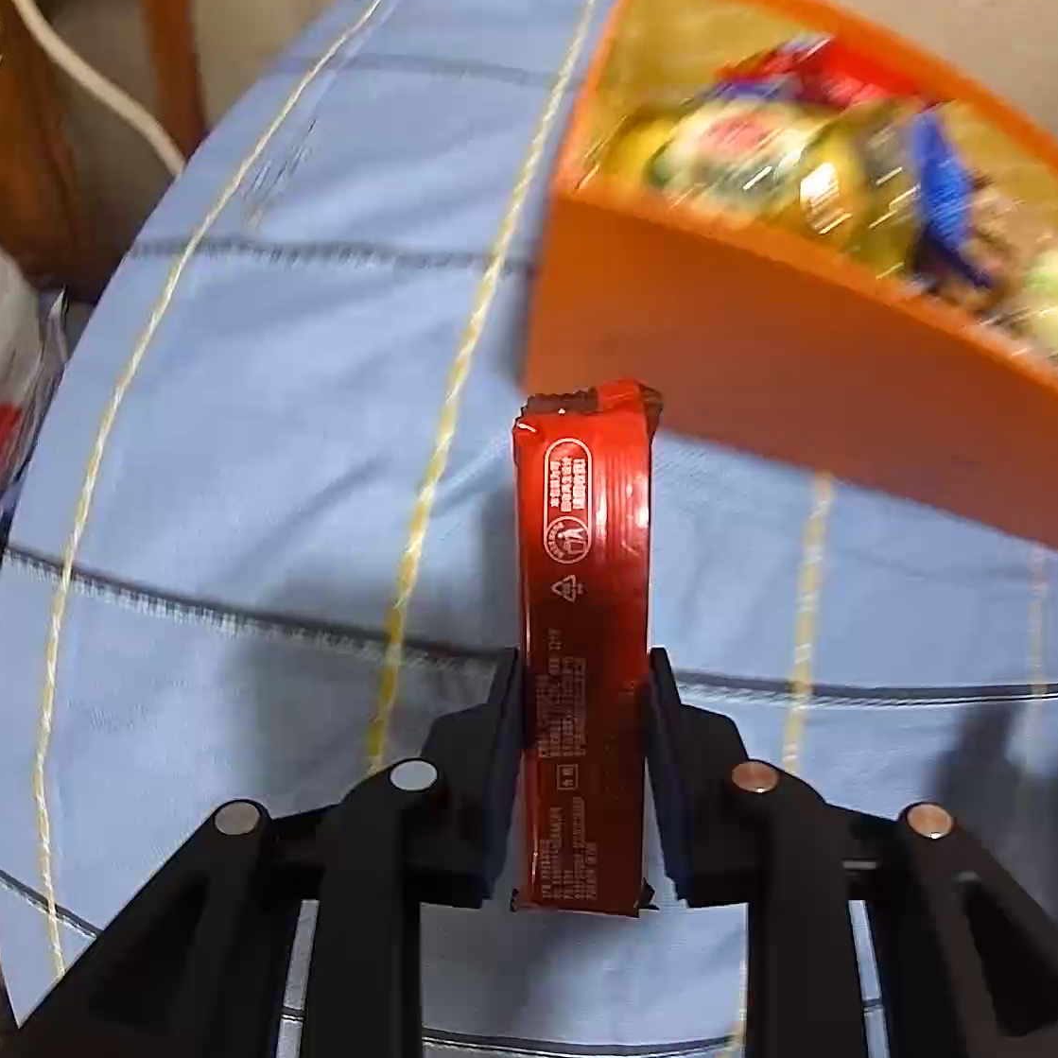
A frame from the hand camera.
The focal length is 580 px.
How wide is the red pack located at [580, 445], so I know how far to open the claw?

2.5 centimetres or so.

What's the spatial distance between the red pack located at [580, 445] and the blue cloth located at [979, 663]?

I'd say 25.4 centimetres.

